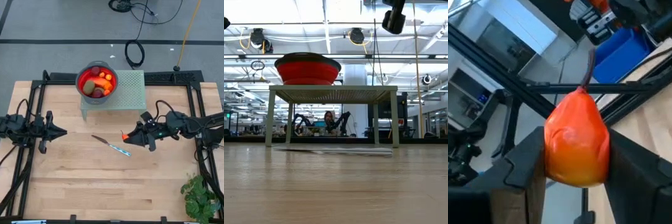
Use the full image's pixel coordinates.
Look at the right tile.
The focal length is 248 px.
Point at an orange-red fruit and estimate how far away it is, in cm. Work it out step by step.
Pixel: (578, 138)
Edges: (548, 117), (601, 117)
Span in pixels = 601 - 548 = 53 px
Physical span ≈ 2.0 cm
Depth = focal length × physical span / span in pixels = 248 × 2.0 / 53 = 9.4 cm
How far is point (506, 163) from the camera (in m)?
0.07
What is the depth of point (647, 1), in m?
0.33
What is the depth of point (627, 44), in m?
2.19
